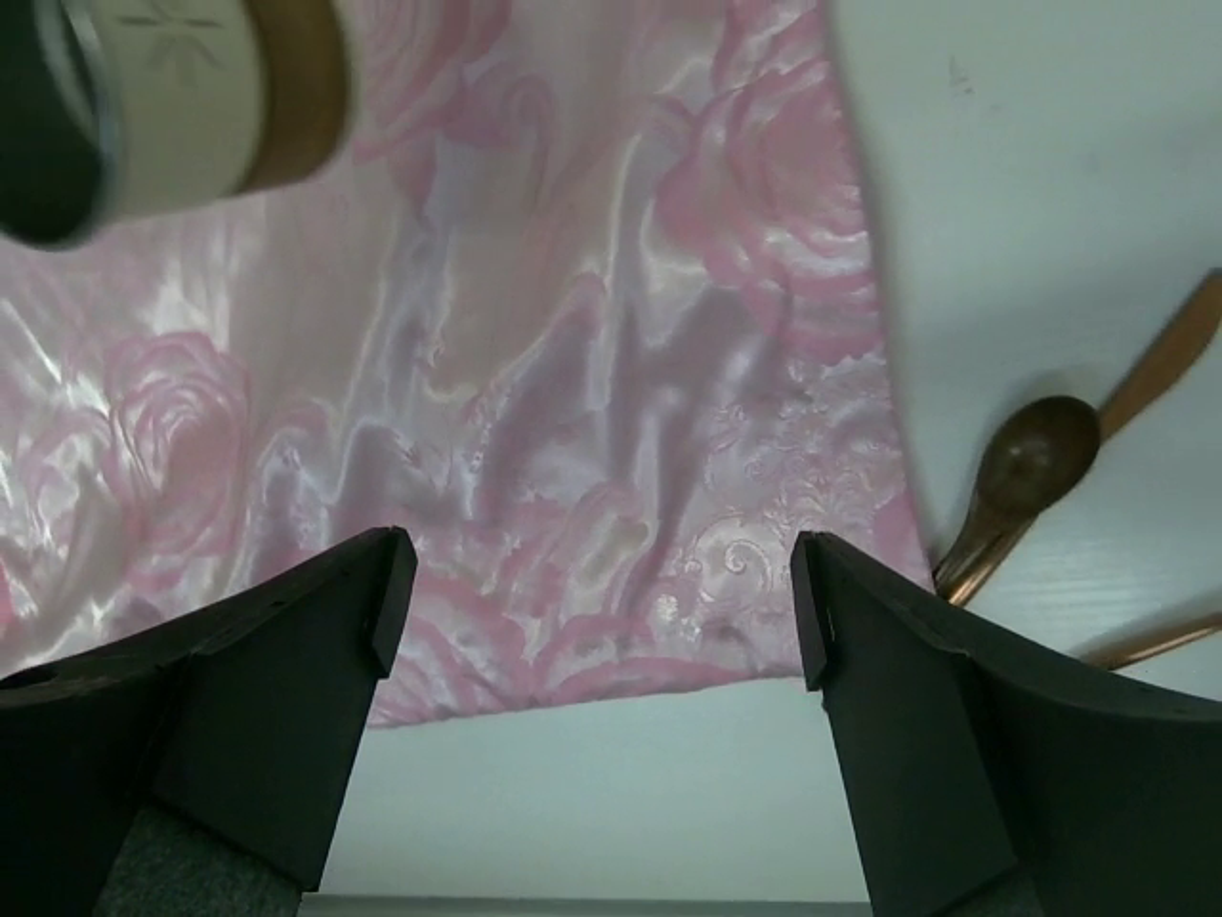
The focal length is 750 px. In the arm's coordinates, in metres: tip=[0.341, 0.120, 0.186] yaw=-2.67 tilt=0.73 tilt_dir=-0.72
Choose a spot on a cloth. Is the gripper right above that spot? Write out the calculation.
Cloth: pixel (573, 344)
Where the gripper would land: (742, 422)
Offset right in the image ≈ -0.064 m
Offset up in the image ≈ 0.031 m
Image right, in the arm's axes = (cos(yaw), sin(yaw)) = (cos(-2.67), sin(-2.67)) = (-0.891, -0.454)
Image up, in the arm's axes = (-sin(yaw), cos(yaw)) = (0.454, -0.891)
Move = offset right · image right + offset up · image up = -0.064 · (-0.891, -0.454) + 0.031 · (0.454, -0.891) = (0.071, 0.001) m
Target = tip + move = (0.341, 0.120) + (0.071, 0.001) = (0.412, 0.121) m
Length of the move = √(0.071² + 0.001²) = 0.071 m
Lined up (within 0.02 m)? 0.071 ≥ 0.02, so no
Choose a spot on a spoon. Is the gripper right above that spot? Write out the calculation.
Spoon: pixel (1022, 469)
Where the gripper would land: (742, 422)
Offset right in the image ≈ 0.102 m
Offset up in the image ≈ -0.011 m
Image right, in the arm's axes = (cos(yaw), sin(yaw)) = (cos(-2.67), sin(-2.67)) = (-0.891, -0.454)
Image up, in the arm's axes = (-sin(yaw), cos(yaw)) = (0.454, -0.891)
Move = offset right · image right + offset up · image up = 0.102 · (-0.891, -0.454) + (-0.011) · (0.454, -0.891) = (-0.096, -0.037) m
Target = tip + move = (0.341, 0.120) + (-0.096, -0.037) = (0.245, 0.083) m
Length of the move = √((-0.096)² + (-0.037)²) = 0.103 m
Lined up (within 0.02 m)? 0.103 ≥ 0.02, so no
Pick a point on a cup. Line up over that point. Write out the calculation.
Cup: pixel (182, 96)
Where the gripper would land: (742, 422)
Offset right in the image ≈ -0.095 m
Offset up in the image ≈ 0.092 m
Image right, in the arm's axes = (cos(yaw), sin(yaw)) = (cos(-2.67), sin(-2.67)) = (-0.891, -0.454)
Image up, in the arm's axes = (-sin(yaw), cos(yaw)) = (0.454, -0.891)
Move = offset right · image right + offset up · image up = -0.095 · (-0.891, -0.454) + 0.092 · (0.454, -0.891) = (0.126, -0.039) m
Target = tip + move = (0.341, 0.120) + (0.126, -0.039) = (0.467, 0.081) m
Length of the move = √(0.126² + (-0.039)²) = 0.132 m
Lined up before the move (within 0.02 m)? 0.132 ≥ 0.02, so no
